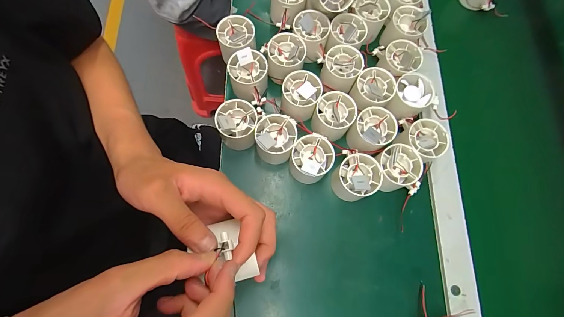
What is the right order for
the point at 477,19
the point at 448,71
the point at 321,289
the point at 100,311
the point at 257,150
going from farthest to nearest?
1. the point at 448,71
2. the point at 477,19
3. the point at 257,150
4. the point at 321,289
5. the point at 100,311

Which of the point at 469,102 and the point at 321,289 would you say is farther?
the point at 469,102

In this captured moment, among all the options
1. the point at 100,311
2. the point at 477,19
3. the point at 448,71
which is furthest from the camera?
the point at 448,71

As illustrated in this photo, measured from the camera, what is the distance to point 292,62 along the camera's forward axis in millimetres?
385

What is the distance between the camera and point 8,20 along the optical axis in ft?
0.728

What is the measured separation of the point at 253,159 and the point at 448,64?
0.469 metres

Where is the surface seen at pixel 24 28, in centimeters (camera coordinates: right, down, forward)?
(-22.1, -11.1, 23.7)

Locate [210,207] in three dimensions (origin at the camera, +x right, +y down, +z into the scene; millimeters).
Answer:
(-67, 46, 256)

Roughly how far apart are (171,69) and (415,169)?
0.947 m

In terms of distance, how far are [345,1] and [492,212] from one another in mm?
566

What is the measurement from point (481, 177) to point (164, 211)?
2.231ft

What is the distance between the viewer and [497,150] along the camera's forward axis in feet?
1.974

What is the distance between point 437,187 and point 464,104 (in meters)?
0.321

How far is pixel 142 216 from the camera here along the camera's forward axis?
0.296 m

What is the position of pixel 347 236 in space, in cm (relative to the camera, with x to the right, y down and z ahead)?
(8.8, 10.4, 36.7)

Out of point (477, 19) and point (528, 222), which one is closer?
point (477, 19)

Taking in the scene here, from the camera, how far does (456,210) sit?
383 millimetres

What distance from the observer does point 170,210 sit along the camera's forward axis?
20.9 centimetres

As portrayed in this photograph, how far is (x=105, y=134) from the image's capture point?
269 millimetres

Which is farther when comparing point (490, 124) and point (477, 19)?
point (490, 124)

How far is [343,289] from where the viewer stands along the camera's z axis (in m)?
0.348

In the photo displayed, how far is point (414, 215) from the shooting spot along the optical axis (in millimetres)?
378

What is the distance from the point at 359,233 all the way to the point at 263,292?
146 mm
